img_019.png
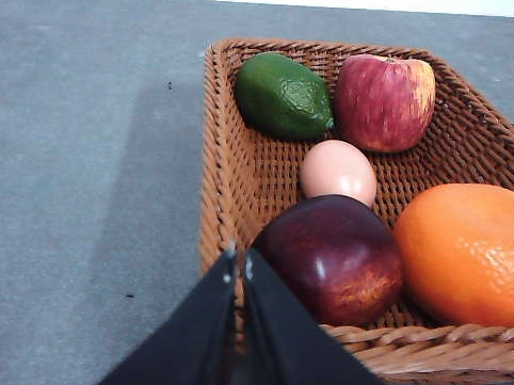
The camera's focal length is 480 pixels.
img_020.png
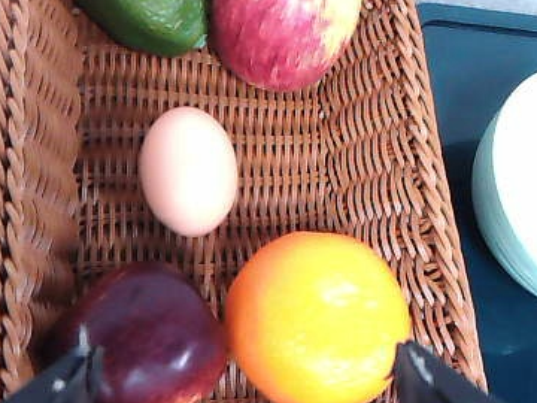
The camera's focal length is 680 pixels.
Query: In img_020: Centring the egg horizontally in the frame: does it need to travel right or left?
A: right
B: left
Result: A
